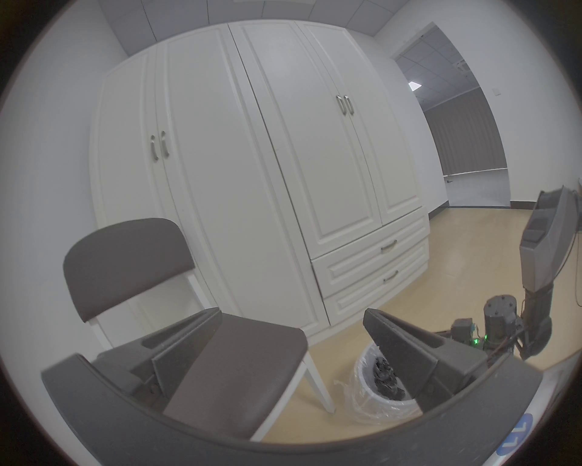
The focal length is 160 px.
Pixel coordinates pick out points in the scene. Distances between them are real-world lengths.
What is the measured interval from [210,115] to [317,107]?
1.425 feet

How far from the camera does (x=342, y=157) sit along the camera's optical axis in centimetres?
60.6

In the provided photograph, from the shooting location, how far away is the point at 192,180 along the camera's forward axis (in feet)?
1.559

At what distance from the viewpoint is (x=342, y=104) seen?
581 mm

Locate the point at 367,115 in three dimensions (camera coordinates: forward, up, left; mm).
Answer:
(619, 589, -380)

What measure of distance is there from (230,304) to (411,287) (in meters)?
0.999

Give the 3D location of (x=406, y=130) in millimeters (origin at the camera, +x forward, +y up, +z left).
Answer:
(1332, 1170, -1309)

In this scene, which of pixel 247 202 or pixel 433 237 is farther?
pixel 433 237

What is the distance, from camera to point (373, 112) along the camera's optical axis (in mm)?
627

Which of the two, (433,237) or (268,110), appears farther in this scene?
(433,237)

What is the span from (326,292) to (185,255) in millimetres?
554

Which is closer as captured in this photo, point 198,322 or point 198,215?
point 198,322

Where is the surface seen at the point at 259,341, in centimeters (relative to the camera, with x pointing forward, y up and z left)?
(28.2, -22.3, 6.6)

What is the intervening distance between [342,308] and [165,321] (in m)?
0.784

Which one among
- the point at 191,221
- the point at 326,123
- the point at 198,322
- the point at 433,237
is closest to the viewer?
the point at 198,322

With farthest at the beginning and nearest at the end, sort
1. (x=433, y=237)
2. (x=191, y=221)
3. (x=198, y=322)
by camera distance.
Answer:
(x=433, y=237) > (x=191, y=221) > (x=198, y=322)

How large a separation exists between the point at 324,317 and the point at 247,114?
2.968 feet

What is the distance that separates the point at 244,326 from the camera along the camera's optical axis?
0.347 metres

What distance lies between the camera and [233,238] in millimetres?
531

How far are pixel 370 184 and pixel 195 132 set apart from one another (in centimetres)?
75.1

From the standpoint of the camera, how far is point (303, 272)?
60.9cm

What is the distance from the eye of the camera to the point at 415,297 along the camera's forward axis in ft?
2.277

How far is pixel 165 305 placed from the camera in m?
0.477
